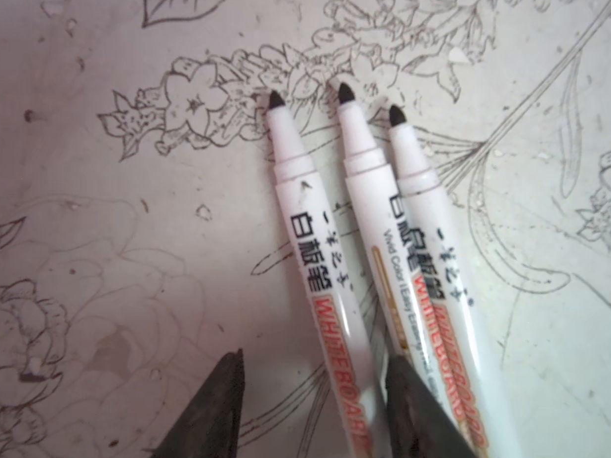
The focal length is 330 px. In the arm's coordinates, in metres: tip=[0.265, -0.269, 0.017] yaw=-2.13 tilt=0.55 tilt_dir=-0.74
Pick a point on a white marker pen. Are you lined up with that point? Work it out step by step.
White marker pen: at (301, 193)
Spot straight below the gripper: (308, 366)
Gap right in the image ~ -0.003 m
Gap up in the image ~ 0.049 m
Image right, in the arm's axes = (cos(yaw), sin(yaw)) = (cos(-2.13), sin(-2.13)) = (-0.531, -0.848)
Image up, in the arm's axes = (-sin(yaw), cos(yaw)) = (0.848, -0.531)
Move = gap right * image right + gap up * image up = -0.003 * (-0.531, -0.848) + 0.049 * (0.848, -0.531) = (0.043, -0.023) m
Goal = tip + move = (0.265, -0.269) + (0.043, -0.023) = (0.308, -0.292) m
Distance to move = sqrt(0.043**2 + (-0.023)**2) = 0.049 m
Lined up (within 0.02 m)? 0.049 >= 0.02, so no
